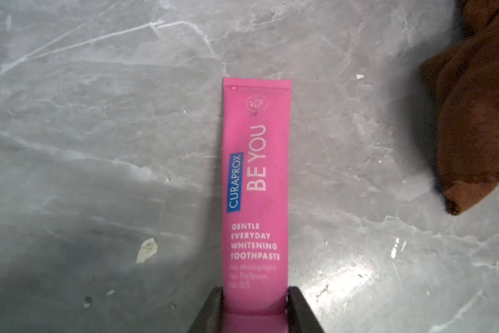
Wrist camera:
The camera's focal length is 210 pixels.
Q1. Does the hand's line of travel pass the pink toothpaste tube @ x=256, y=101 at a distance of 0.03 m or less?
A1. no

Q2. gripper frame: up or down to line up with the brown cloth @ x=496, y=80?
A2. up

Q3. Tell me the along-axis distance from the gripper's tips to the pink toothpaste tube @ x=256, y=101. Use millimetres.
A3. approx. 64 mm

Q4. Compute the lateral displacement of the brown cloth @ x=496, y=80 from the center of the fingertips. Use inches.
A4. 4.9 in right

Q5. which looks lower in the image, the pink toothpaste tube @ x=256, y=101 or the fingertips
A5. the fingertips

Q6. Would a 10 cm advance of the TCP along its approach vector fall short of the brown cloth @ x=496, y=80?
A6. no

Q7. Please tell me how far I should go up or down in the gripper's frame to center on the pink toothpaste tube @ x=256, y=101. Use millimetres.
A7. 71 mm up

